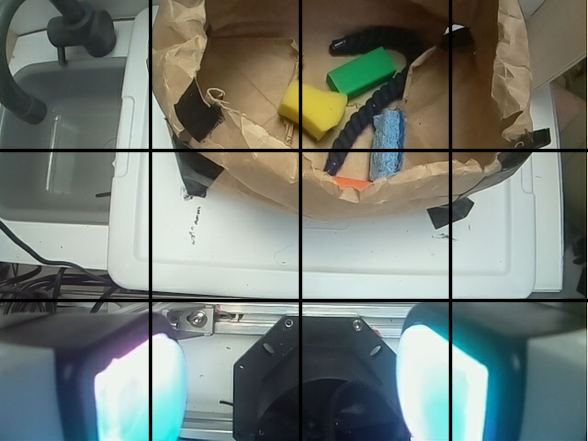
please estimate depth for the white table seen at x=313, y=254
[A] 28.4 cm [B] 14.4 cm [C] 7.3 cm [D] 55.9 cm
[A]
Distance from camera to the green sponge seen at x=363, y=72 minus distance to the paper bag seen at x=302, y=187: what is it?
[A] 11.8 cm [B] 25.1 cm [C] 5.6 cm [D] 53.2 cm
[A]
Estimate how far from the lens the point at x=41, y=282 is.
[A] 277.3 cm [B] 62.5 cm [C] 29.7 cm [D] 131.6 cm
[C]
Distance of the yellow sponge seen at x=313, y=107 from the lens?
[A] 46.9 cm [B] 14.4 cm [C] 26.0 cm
[C]
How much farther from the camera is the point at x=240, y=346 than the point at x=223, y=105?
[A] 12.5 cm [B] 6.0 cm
[A]
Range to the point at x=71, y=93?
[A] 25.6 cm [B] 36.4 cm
[B]
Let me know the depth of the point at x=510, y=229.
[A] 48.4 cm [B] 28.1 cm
[B]
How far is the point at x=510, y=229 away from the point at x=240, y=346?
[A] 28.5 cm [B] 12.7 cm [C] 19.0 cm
[A]
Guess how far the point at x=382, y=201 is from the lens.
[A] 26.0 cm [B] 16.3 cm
[B]
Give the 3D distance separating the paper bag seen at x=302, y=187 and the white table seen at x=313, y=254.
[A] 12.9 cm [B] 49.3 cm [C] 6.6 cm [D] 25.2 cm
[A]
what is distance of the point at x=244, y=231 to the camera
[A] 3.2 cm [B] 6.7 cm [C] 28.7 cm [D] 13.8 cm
[C]
